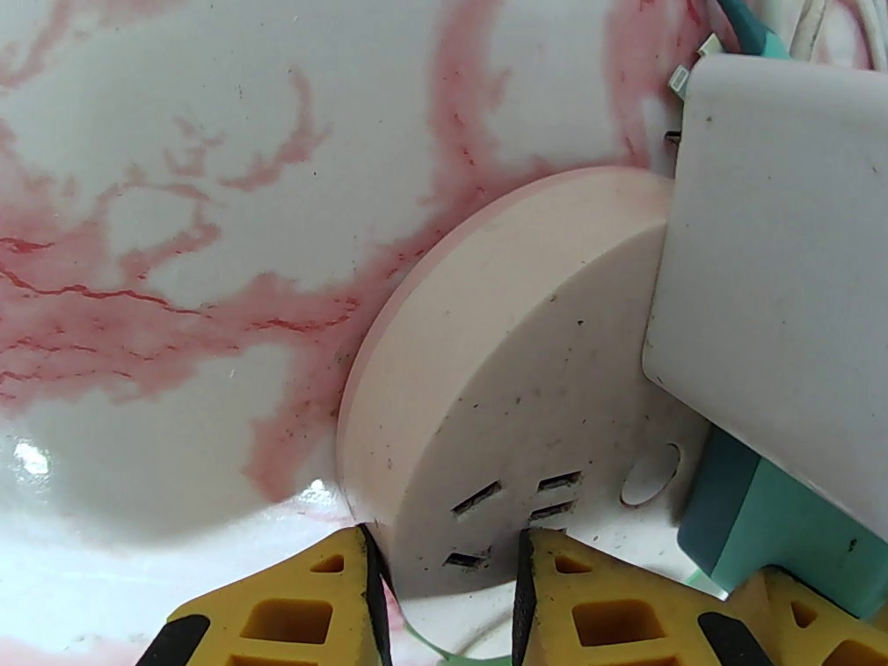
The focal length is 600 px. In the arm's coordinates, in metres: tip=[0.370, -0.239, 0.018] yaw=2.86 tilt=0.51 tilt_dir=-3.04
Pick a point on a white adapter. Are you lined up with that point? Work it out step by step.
White adapter: at (837, 311)
Spot straight below the gripper: (416, 536)
Gap right in the picture: about 0.032 m
Gap up in the picture: about 0.049 m
Picture right, in the arm's axes = (cos(yaw), sin(yaw)) = (cos(2.86), sin(2.86)) = (-0.961, 0.278)
Picture up, in the arm's axes = (-sin(yaw), cos(yaw)) = (-0.278, -0.961)
Move = gap right * picture right + gap up * picture up = 0.032 * (-0.961, 0.278) + 0.049 * (-0.278, -0.961) = (-0.044, -0.038) m
Goal = tip + move = (0.370, -0.239) + (-0.044, -0.038) = (0.326, -0.277) m
Distance to move = sqrt((-0.044)^2 + (-0.038)^2) = 0.058 m
Lined up (within 0.02 m)? 0.058 >= 0.02, so no
